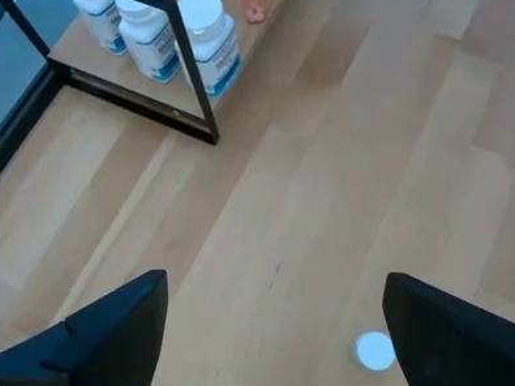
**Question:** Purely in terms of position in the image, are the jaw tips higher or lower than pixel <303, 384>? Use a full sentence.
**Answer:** In the image, the jaw tips appear higher than pixel <303, 384>.

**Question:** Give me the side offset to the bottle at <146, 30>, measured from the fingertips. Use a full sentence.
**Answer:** The sideways correction needed to align the end effector with the bottle at <146, 30> is 89 mm to the left.

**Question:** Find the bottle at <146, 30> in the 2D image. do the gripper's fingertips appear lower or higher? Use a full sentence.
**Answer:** The gripper's fingertips are lower in the 2D image.

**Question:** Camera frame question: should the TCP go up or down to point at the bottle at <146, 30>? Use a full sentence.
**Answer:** In my own camera frame, to point at the bottle at <146, 30> I have to go up.

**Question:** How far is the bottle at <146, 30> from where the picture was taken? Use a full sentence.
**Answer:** Looking through the camera, the bottle at <146, 30> is about 354 mm away.

